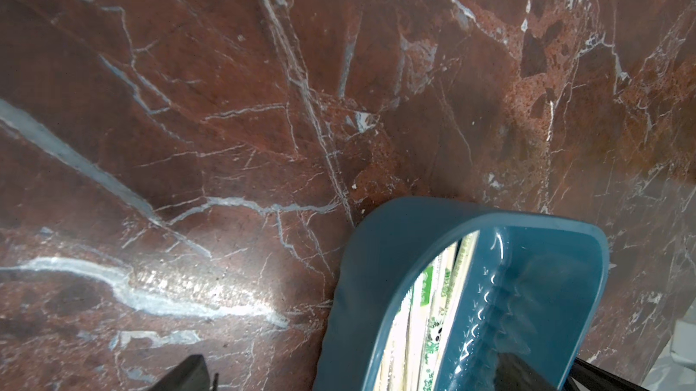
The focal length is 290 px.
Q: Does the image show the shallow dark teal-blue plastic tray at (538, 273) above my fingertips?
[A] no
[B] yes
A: B
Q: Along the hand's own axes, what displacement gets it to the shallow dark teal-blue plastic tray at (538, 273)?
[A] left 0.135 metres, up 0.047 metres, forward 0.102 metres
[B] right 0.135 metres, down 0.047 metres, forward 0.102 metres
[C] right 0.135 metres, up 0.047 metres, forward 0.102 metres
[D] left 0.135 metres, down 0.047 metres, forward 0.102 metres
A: B
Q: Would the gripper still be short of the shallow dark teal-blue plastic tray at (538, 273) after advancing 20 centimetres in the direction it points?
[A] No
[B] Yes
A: A
